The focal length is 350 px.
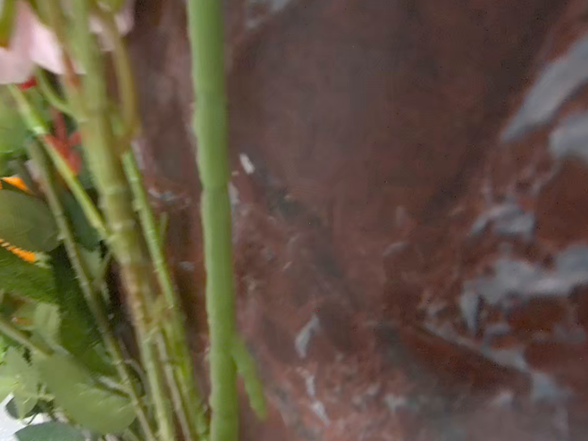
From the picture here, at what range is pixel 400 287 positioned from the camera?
0.276 feet

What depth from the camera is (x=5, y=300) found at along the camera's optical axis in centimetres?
17.3

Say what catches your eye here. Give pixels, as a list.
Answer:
- single green stem (213, 215)

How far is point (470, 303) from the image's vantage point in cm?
7.7

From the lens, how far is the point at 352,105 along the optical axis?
0.266 ft

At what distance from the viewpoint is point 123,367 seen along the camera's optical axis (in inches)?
5.88

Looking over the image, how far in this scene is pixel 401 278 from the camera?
0.08 metres

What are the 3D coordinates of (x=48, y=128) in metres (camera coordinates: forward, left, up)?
(0.124, 0.095, 0.034)

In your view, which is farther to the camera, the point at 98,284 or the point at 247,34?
the point at 98,284

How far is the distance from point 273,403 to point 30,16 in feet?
0.47

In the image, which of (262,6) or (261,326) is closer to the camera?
(262,6)

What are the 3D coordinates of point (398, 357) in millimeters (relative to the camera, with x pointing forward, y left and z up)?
(88, -24, -31)

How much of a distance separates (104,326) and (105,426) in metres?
0.05

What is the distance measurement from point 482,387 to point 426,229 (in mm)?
32

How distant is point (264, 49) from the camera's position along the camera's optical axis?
90 mm

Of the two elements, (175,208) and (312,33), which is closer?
(312,33)

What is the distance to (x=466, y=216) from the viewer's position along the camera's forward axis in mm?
74

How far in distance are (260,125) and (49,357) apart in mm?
141
